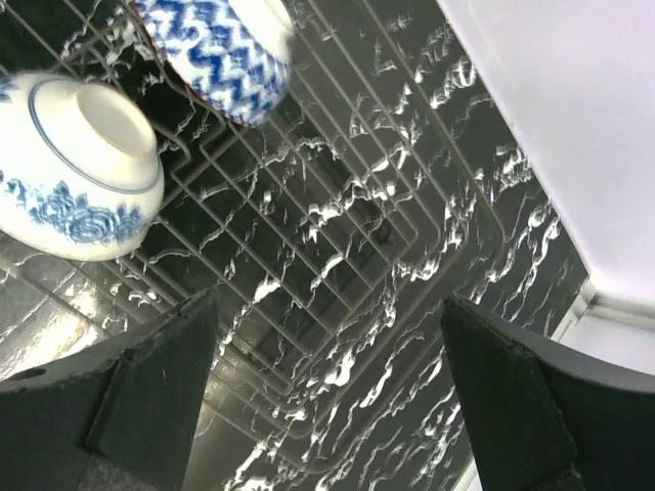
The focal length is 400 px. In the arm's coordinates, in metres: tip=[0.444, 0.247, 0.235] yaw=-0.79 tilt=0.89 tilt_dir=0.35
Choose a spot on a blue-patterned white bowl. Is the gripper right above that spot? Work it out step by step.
Blue-patterned white bowl: pixel (226, 46)
Spot straight below the gripper: (212, 253)
Error right in the image ≈ -0.010 m, ignoring height (the point only appears right of the landing spot because of the viewpoint)
Error up in the image ≈ 0.129 m
Image right, in the arm's axes = (cos(yaw), sin(yaw)) = (cos(-0.79), sin(-0.79)) = (0.704, -0.710)
Image up, in the arm's axes = (-sin(yaw), cos(yaw)) = (0.710, 0.704)
Move = error right × image right + error up × image up = -0.010 × (0.704, -0.710) + 0.129 × (0.710, 0.704) = (0.085, 0.098) m
Goal = tip + move = (0.444, 0.247) + (0.085, 0.098) = (0.529, 0.345) m
Distance to move = √(0.085² + 0.098²) = 0.130 m
Lined up (within 0.02 m)? 0.130 ≥ 0.02, so no
